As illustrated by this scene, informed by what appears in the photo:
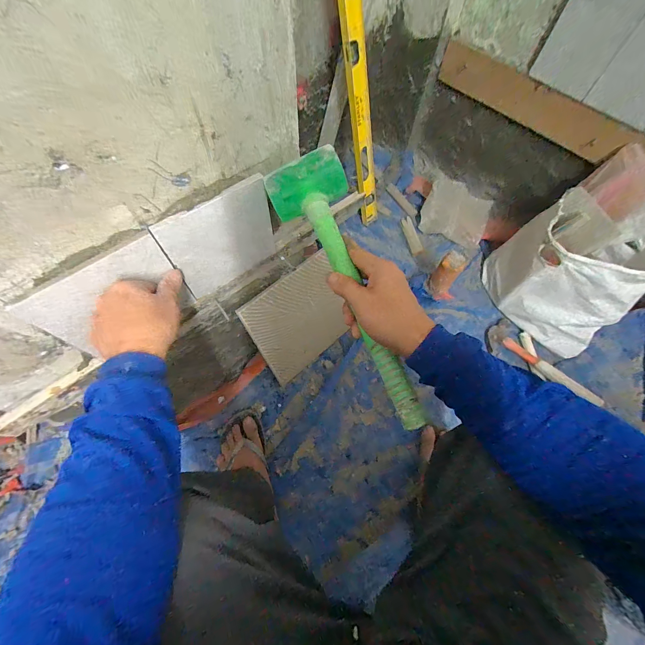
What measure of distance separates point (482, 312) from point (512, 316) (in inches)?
3.28

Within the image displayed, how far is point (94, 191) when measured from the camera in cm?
28.5

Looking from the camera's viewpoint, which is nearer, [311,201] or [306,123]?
[311,201]

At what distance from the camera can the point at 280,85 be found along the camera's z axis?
33.5 cm

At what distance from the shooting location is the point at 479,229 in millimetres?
1021

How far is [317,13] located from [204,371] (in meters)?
0.938

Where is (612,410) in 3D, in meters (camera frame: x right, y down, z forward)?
(0.820, 0.249, 0.854)

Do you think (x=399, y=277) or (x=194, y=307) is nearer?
(x=399, y=277)

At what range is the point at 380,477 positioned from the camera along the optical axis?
0.727 metres

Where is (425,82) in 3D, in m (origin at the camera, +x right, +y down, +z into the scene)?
(0.334, -0.775, 0.976)

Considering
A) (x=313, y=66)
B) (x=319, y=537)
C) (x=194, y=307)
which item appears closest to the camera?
(x=194, y=307)

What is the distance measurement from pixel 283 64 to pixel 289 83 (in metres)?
0.021

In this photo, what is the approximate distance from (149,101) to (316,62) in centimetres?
81.9

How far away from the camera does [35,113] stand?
0.725ft

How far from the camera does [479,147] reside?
3.474 ft

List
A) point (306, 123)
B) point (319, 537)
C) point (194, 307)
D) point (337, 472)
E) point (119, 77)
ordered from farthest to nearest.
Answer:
point (306, 123) → point (337, 472) → point (319, 537) → point (194, 307) → point (119, 77)

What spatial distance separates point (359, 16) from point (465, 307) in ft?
2.584

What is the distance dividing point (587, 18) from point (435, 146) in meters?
0.496

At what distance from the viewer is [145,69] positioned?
24.8cm

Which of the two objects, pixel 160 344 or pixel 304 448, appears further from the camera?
pixel 304 448

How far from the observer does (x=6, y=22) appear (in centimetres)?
18.7

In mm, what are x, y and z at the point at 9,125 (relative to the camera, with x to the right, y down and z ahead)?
(-225, -142, 217)

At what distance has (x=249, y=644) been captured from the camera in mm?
330
